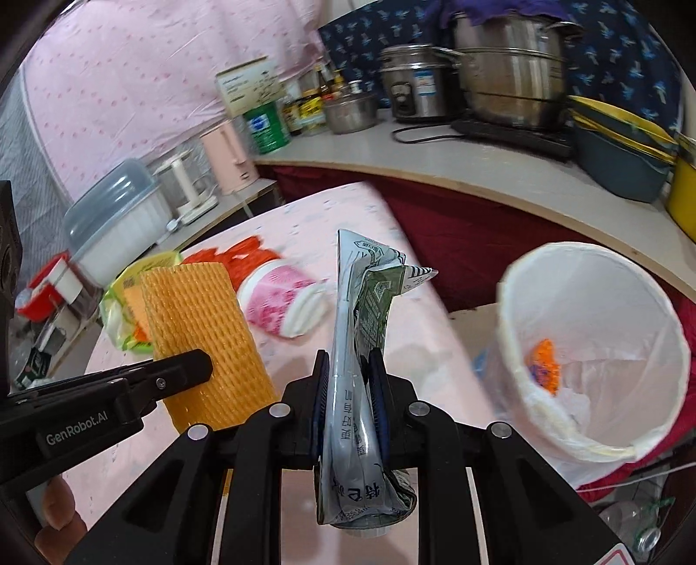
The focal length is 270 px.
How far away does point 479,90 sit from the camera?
1.291 ft

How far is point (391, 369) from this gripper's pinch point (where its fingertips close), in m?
0.100

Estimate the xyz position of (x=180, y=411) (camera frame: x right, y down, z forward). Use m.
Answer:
(-0.092, 0.065, 0.115)

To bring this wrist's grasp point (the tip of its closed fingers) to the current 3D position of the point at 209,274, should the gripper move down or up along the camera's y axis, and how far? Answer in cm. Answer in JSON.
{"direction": "up", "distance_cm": 4.7}

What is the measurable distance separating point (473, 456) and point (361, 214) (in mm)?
382

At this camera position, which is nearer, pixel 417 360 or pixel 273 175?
pixel 417 360

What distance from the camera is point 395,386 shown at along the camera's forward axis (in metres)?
0.090

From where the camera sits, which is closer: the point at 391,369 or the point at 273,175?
the point at 391,369

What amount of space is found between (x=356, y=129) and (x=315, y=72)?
20.41 inches

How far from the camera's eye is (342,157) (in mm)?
570

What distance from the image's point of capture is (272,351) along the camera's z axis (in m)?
0.267

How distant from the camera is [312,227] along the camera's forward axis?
1.383ft

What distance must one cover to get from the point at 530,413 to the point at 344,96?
3.010 feet

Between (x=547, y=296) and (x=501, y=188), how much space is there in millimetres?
165

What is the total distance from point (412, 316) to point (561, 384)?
0.326 m

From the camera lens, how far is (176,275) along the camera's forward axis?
14.0cm

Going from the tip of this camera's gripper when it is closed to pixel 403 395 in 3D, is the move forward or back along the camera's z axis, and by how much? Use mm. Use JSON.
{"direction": "back", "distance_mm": 43}

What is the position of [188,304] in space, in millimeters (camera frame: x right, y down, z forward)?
(-95, 7, 138)

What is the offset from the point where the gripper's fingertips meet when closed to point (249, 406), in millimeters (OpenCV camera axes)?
(-59, 30, 11)

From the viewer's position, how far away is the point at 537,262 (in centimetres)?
24.5

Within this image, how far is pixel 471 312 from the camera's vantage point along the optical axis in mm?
516

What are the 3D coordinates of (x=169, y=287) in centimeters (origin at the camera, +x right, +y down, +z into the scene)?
(-10.6, -0.2, 13.3)

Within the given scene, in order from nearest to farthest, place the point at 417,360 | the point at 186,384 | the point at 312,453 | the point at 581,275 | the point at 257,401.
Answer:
the point at 312,453 → the point at 186,384 → the point at 257,401 → the point at 417,360 → the point at 581,275

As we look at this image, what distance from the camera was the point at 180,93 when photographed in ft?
2.142

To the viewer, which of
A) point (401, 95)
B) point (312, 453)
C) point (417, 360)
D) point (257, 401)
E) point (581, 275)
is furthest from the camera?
point (401, 95)

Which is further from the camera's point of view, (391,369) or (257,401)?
(391,369)

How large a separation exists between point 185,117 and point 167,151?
148mm
